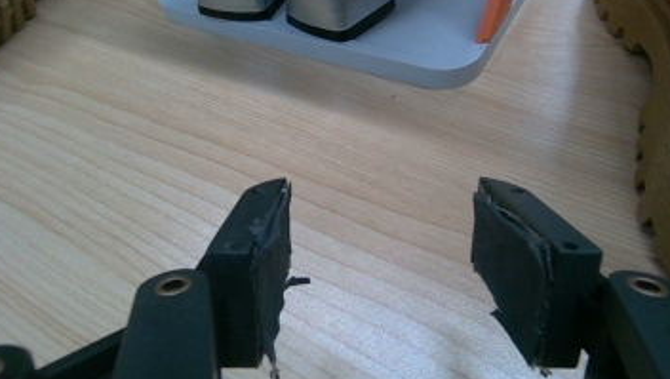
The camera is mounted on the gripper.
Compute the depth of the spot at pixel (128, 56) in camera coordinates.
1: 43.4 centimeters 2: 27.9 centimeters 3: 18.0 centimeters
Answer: 2
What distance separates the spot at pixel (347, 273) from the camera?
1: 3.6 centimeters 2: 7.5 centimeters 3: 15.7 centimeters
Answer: 3
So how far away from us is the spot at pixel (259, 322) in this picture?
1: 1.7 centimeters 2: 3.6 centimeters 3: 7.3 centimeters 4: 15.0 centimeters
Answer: 3
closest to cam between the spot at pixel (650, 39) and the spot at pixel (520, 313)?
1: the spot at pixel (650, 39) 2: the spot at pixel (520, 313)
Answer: 2
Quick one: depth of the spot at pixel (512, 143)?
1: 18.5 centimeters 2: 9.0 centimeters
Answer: 1
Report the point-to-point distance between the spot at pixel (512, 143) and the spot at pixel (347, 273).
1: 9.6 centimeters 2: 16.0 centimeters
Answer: 1
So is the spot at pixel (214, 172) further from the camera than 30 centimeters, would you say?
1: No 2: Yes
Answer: 1
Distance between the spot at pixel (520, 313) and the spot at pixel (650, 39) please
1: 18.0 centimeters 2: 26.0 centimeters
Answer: 1
